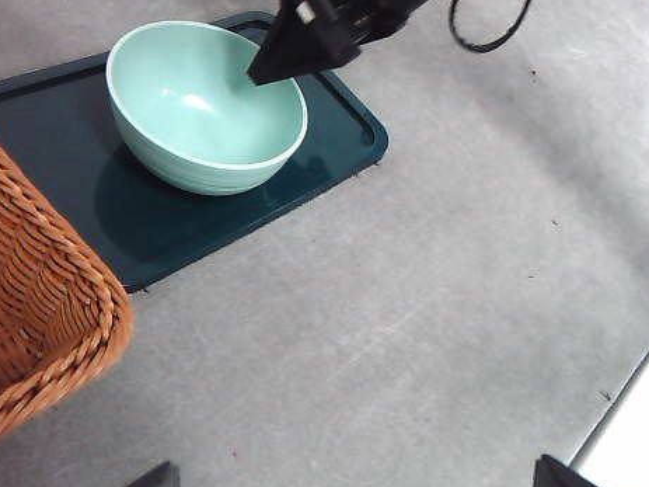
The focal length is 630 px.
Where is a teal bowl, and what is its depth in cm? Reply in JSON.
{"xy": [213, 132], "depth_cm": 44.7}
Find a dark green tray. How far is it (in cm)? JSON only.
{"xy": [150, 228], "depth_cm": 39.4}
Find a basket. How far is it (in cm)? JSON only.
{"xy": [42, 312], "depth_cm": 31.8}
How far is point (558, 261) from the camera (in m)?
0.527
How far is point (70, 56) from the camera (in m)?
0.440
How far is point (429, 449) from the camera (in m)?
0.395
